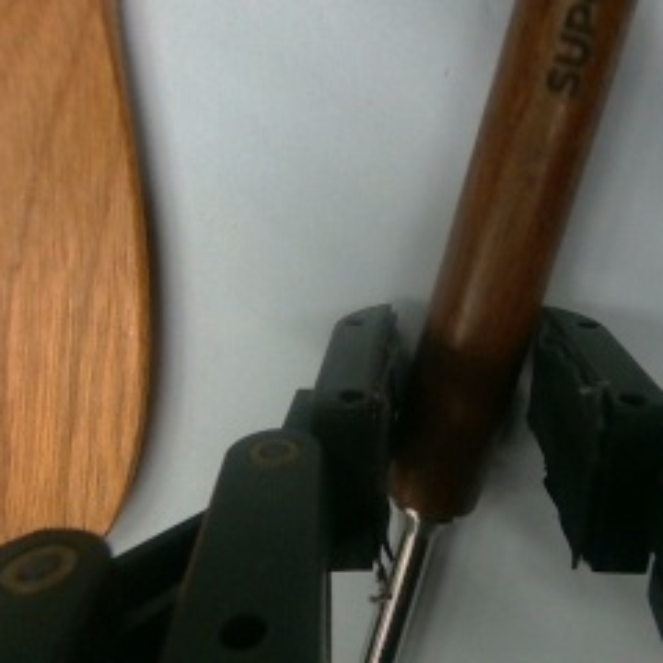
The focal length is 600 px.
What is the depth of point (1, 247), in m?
0.104
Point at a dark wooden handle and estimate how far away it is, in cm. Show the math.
Position in the image: (512, 236)
Edge pixels: (450, 235), (550, 266)
Apparent size = sqrt((550 - 450)^2 + (266 - 235)^2) = 105 px
Actual size: about 1.5 cm
Distance from the camera = focal length * actual size / apparent size = 600 * 1.5 / 105 = 8.6 cm
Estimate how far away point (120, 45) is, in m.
0.099
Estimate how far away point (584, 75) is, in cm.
8.0
